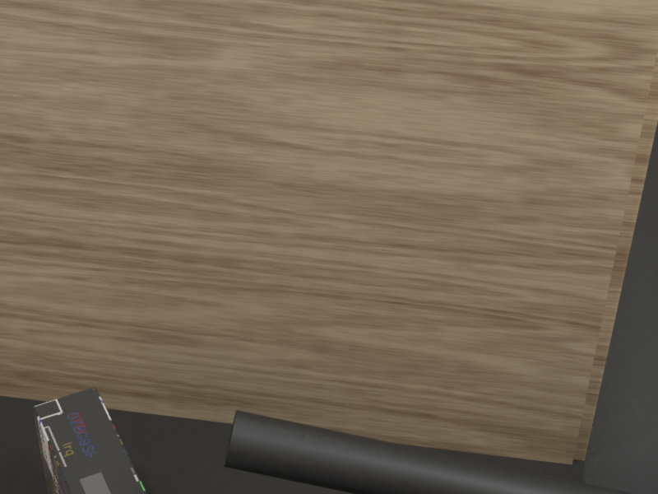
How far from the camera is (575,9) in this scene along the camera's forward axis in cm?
51.0

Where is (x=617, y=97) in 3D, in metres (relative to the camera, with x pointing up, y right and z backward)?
(0.056, 0.108, -0.533)

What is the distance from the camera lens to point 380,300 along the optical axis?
2.031 ft

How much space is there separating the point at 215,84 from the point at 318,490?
0.208m

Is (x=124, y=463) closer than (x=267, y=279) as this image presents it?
Yes

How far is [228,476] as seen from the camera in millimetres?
663

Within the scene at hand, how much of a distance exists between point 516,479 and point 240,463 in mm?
103

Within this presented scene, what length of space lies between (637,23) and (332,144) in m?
0.129

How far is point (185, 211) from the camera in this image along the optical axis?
0.601 metres

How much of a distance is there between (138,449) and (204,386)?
4.4 centimetres

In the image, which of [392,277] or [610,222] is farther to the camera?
[392,277]

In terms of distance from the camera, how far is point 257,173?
0.582m

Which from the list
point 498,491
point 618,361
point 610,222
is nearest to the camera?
point 498,491

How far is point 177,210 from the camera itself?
23.66 inches

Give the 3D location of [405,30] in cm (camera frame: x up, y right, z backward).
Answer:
(8.0, 2.8, -52.6)

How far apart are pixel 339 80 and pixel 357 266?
96mm

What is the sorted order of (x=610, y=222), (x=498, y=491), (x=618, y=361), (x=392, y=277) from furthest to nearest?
(x=618, y=361) > (x=392, y=277) > (x=610, y=222) > (x=498, y=491)

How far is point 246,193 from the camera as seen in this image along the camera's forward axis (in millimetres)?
590

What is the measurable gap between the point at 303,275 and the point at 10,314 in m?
0.145

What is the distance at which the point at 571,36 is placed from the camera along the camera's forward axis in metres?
0.518

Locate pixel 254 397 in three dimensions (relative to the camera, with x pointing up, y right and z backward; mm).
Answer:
(-71, -35, -672)

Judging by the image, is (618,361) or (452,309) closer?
(452,309)

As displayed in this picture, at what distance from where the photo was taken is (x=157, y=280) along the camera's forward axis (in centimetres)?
63.0
